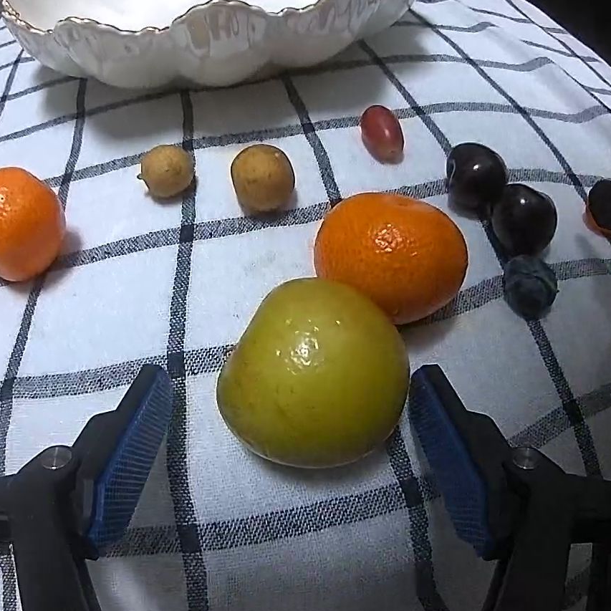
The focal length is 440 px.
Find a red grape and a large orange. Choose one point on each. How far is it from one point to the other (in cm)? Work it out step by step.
Red grape: at (383, 133), depth: about 18.3 cm
Large orange: at (392, 255), depth: about 11.5 cm
Gap in the image plane: about 5.5 cm
Depth gap = 18.3 - 11.5 = 6.8 cm
Straight-line distance = sqrt(gap in the image plane^2 + depth gap^2) = sqrt(5.5^2 + 6.8^2) = 8.7 cm
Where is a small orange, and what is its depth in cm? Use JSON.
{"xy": [13, 223], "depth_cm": 13.1}
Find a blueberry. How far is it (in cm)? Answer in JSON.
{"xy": [530, 281], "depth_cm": 13.4}
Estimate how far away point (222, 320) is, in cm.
14.3
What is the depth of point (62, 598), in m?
0.042
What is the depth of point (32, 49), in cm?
18.4
